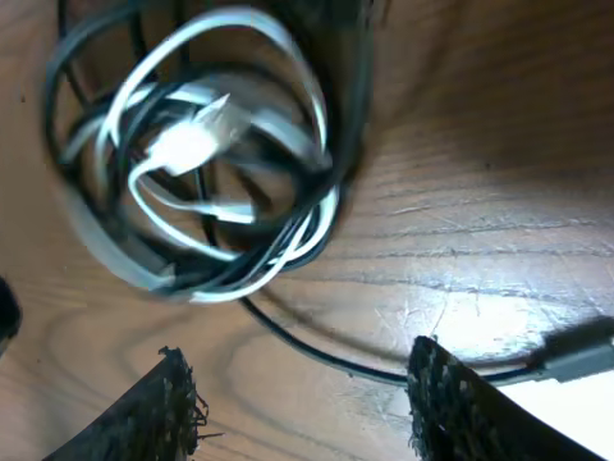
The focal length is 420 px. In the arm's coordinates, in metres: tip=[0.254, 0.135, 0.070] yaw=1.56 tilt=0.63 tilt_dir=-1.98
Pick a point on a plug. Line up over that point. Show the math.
Plug: pixel (599, 346)
Where the gripper would land: (407, 283)
Gap right in the image ~ 0.063 m
Gap up in the image ~ -0.009 m
Image right, in the arm's axes = (cos(yaw), sin(yaw)) = (cos(1.56), sin(1.56)) = (0.011, 1.000)
Image up, in the arm's axes = (-sin(yaw), cos(yaw)) = (-1.000, 0.011)
Move = gap right * image right + gap up * image up = 0.063 * (0.011, 1.000) + (-0.009) * (-1.000, 0.011) = (0.010, 0.063) m
Goal = tip + move = (0.254, 0.135) + (0.010, 0.063) = (0.264, 0.198) m
Distance to move = sqrt(0.010**2 + 0.063**2) = 0.064 m
Already lined up (within 0.02 m)? 0.064 >= 0.02, so no
